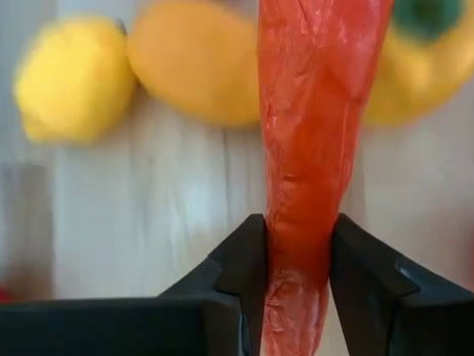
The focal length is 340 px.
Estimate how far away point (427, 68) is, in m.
0.12
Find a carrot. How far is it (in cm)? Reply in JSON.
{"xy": [322, 19], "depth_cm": 7.8}
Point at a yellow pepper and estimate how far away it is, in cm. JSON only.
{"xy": [440, 46], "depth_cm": 12.2}
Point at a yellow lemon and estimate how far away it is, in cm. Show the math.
Location: (74, 81)
Edges: (74, 18), (74, 142)
Size in pixels = 142 - 18 = 124 px
Real size: about 6.0 cm
Distance = focal length * real size / size in pixels = 340 * 6.0 / 124 = 16.5 cm
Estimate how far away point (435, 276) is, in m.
0.07
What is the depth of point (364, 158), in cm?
19.0
